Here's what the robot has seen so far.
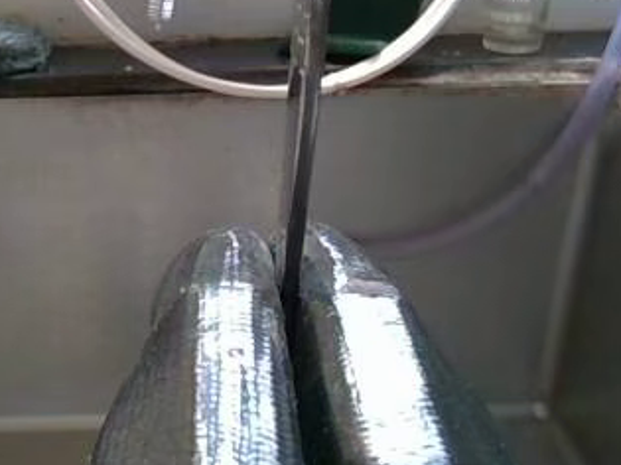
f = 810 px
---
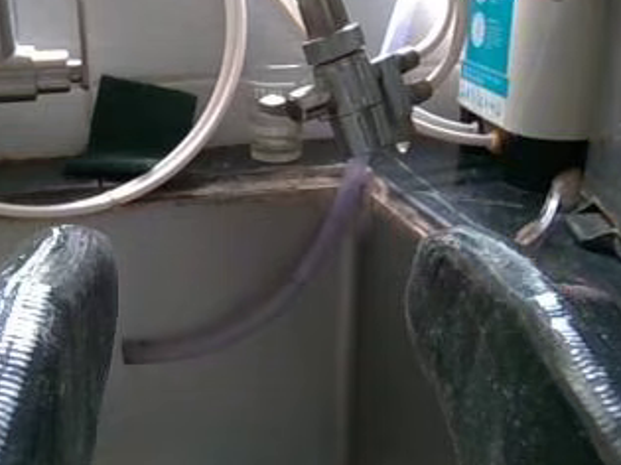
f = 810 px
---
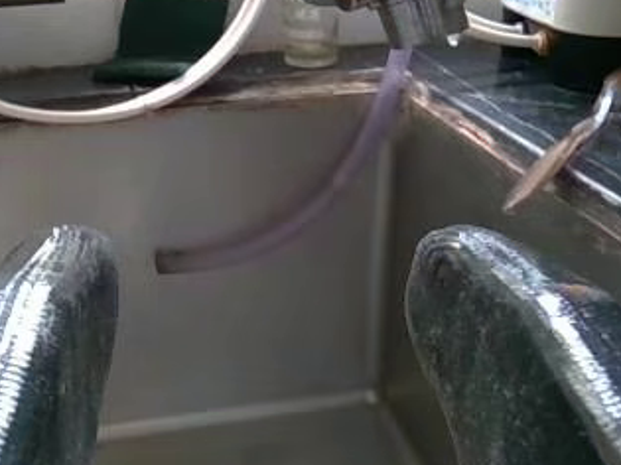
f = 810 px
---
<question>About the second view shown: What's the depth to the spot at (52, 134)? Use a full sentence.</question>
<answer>The distance from the camera to the spot at (52, 134) is 47.3 centimeters.</answer>
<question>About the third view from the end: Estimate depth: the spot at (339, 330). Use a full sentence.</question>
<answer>The estimated depth of the spot at (339, 330) from the camera is 7.2 centimeters.</answer>
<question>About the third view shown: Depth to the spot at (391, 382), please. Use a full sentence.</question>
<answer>As far as I can tell, the spot at (391, 382) is 52.3 centimeters from the camera.</answer>
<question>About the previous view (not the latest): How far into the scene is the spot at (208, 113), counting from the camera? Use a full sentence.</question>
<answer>The spot at (208, 113) has a depth from the camera of 45.7 centimeters.</answer>
